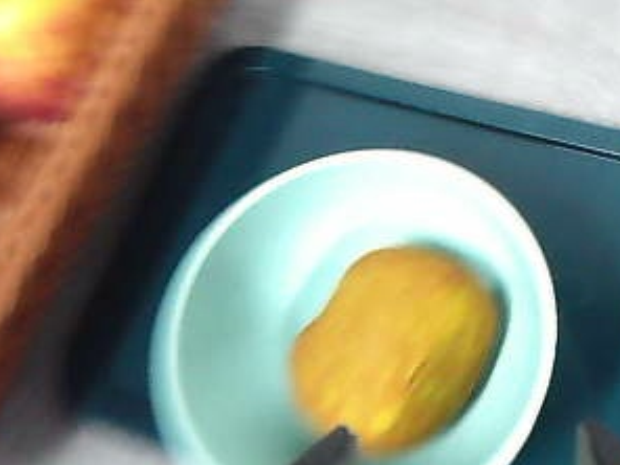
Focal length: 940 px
Q1. What's the depth of the small orange-brown fruit at 396,346 in this frame? Tell me briefly.
A1. The small orange-brown fruit at 396,346 sits about 28 cm away.

Q2. If you stretched a string from the small orange-brown fruit at 396,346 straight to the spot at pixel 587,172, how long would it be? Tell me briefly.
A2. They're about 11 cm apart.

Q3. Compute the depth of the spot at pixel 554,419 in camera coordinates. Tell me briefly.
A3. Close to 31 cm.

Q4. What's the 3D distance the spot at pixel 554,419 to the spot at pixel 338,254? Tell me briefly.
A4. About 9 cm.

Q5. Estimate the camera's range to the spot at pixel 112,369. Tell me briefly.
A5. About 36 cm from the camera.

